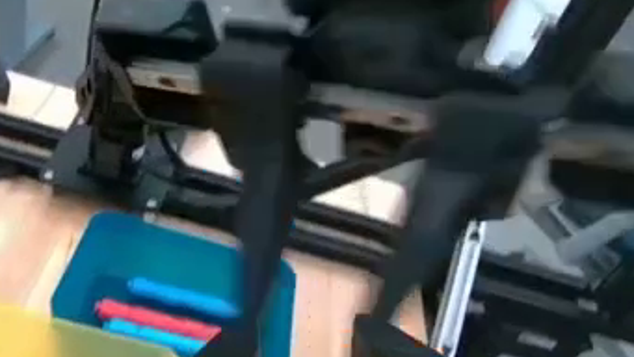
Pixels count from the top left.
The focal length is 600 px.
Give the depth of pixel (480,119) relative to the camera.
16.6 centimetres.
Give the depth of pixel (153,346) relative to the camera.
41.9 centimetres.
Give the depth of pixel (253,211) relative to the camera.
17.1 centimetres.
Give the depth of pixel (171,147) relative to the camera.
68.4 centimetres.
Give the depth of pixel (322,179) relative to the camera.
61.1 centimetres.
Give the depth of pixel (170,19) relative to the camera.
18.8 centimetres.
